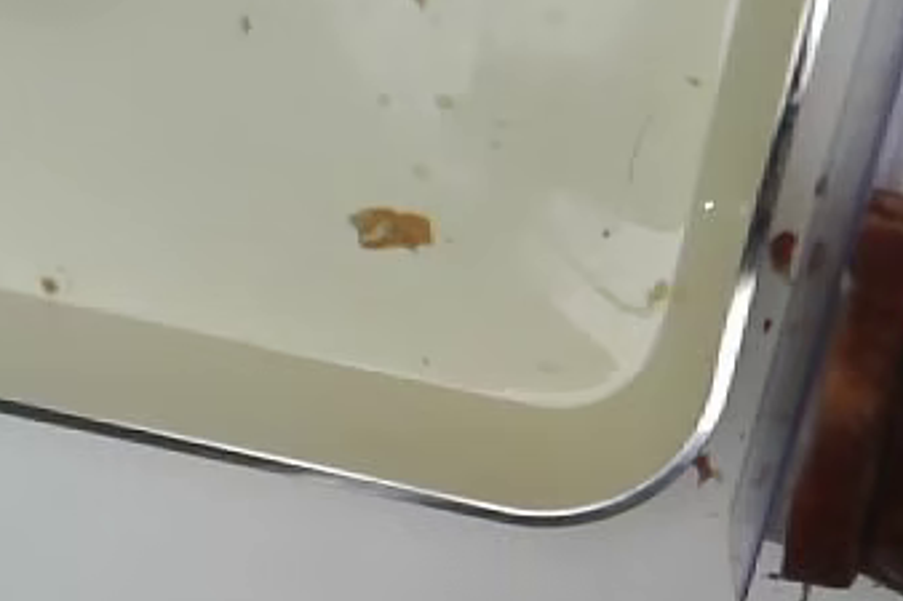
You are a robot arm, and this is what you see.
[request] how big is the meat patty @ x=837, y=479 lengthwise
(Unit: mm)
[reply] 53 millimeters
